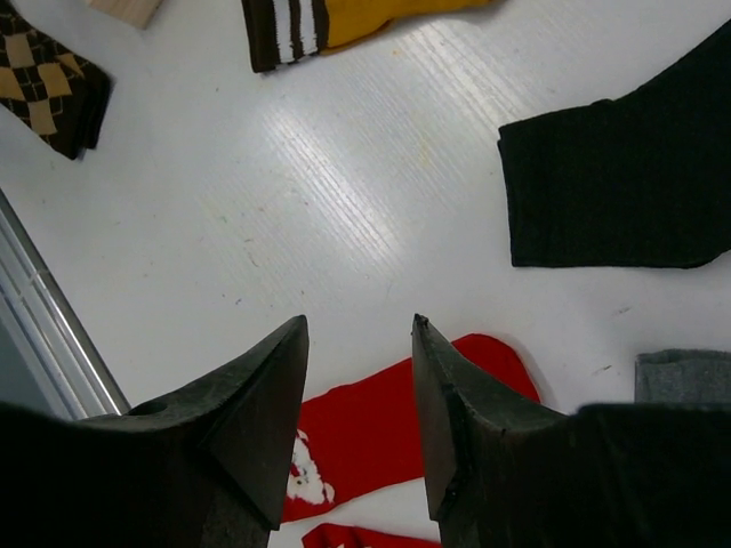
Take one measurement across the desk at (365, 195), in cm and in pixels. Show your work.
True span ≈ 23.3 cm
Endpoints: (365, 43), (365, 376)
Apparent span = 376 − 43 = 333 px
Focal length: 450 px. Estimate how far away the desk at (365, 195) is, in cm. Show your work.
Distance = focal length × true span ÷ apparent span = 450 × 23.3 ÷ 333 = 31.5 cm
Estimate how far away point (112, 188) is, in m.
0.419
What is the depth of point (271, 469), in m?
0.101
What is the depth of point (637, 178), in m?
0.240
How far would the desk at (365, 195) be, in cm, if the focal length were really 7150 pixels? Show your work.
Distance = focal length × true span ÷ apparent span = 7150 × 23.3 ÷ 333 = 500.3 cm
